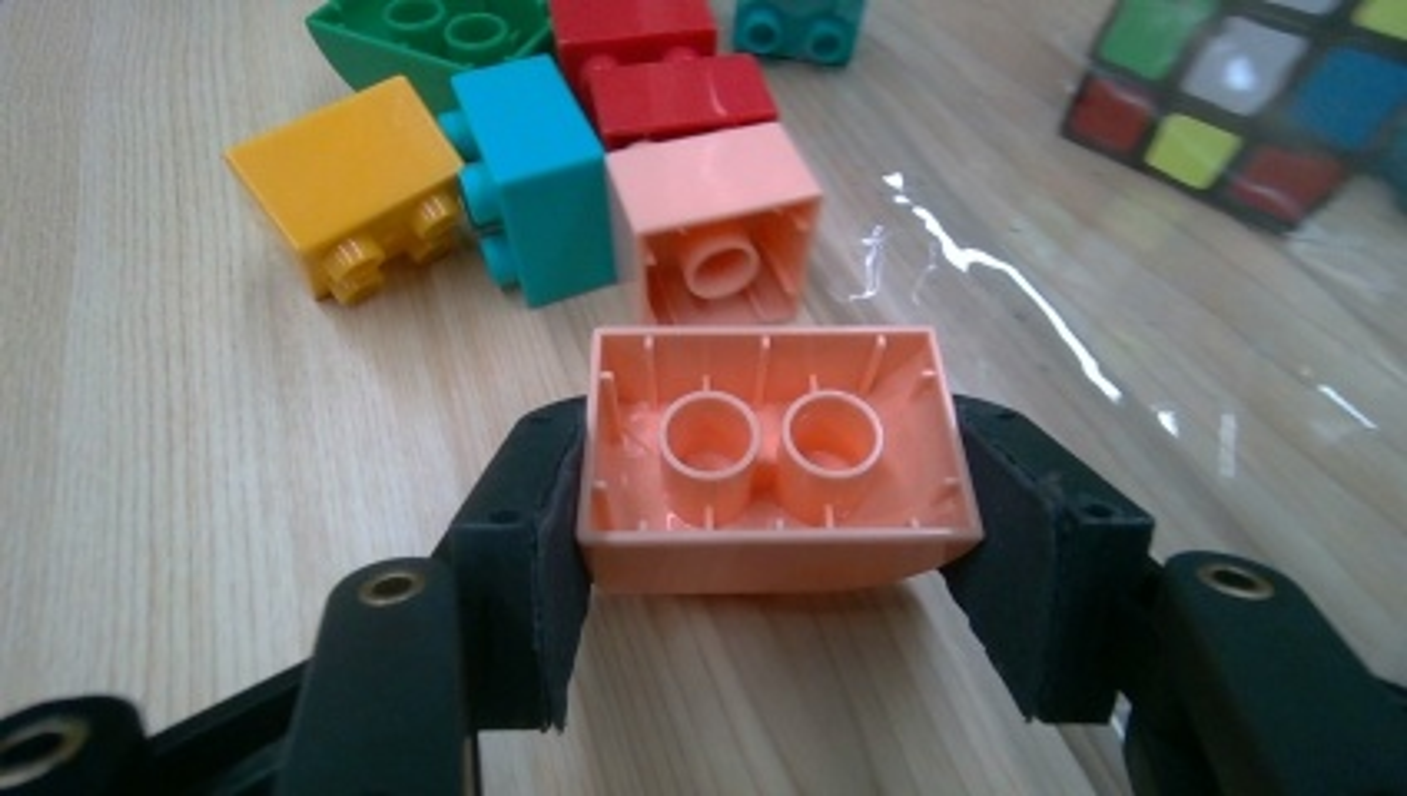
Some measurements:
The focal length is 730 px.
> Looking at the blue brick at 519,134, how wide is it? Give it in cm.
2.4 cm
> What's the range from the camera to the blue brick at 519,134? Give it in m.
0.121 m
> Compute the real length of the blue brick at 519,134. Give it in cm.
4.2 cm
